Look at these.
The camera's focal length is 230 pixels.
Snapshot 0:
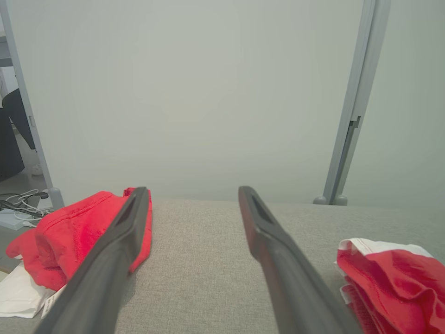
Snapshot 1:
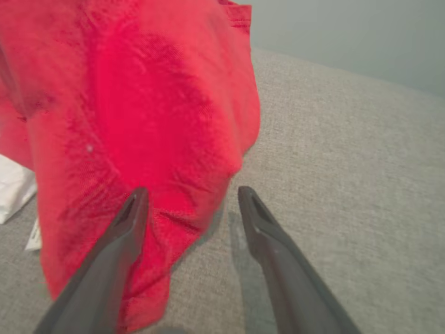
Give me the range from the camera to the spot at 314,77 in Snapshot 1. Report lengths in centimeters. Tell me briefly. I'd estimate 23.0 centimeters.
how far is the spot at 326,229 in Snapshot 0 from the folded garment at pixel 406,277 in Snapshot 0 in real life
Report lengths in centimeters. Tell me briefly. Somewhere around 17.5 centimeters.
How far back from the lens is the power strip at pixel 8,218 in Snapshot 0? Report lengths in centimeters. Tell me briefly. It's roughly 100.0 centimeters from the lens.
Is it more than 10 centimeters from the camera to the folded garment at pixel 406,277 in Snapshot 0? Yes.
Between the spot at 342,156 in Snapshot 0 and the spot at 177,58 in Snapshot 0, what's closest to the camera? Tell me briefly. Closer: the spot at 177,58 in Snapshot 0
